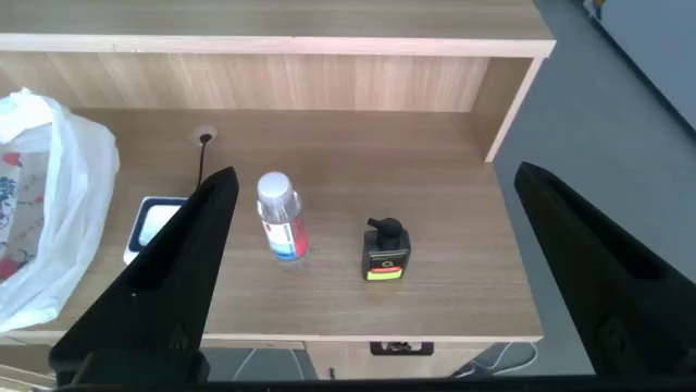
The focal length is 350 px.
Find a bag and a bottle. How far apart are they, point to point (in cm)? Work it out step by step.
Bag: at (59, 154), depth ≈ 49.7 cm
Bottle: at (278, 205), depth ≈ 42.2 cm
Gap across the image ≈ 33.5 cm
Depth gap = 49.7 - 42.2 = 7.5 cm
Straight-line distance = √(gap across the image² + depth gap²) = √(33.5² + 7.5²) = 34.3 cm
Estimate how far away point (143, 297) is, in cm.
7.3
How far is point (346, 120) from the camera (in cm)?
74.1
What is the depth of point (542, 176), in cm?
10.7
